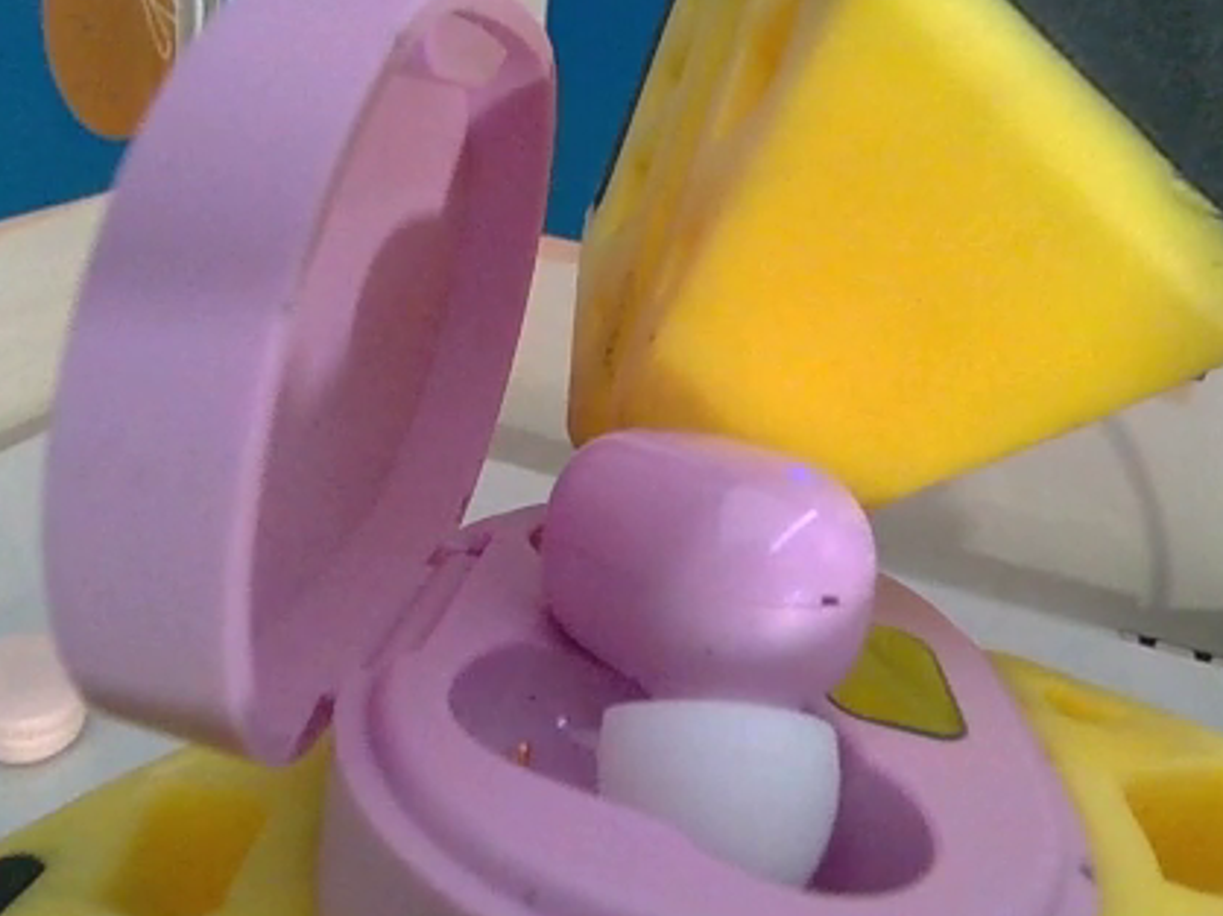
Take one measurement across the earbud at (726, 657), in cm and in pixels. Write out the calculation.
True size ~ 1.5 cm
Edges: (567, 630), (844, 677)
Apparent size = sqrt((844 - 567)**2 + (677 - 630)**2) = 281 px
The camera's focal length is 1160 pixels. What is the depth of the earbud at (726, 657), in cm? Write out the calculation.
Distance = focal length * true size / apparent size = 1160 * 1.5 / 281 = 6.2 cm
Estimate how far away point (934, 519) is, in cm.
71.1
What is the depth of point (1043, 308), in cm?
6.5
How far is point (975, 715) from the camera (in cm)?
6.4
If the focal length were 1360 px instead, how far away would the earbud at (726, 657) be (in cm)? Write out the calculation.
Distance = focal length * true size / apparent size = 1360 * 1.5 / 281 = 7.3 cm
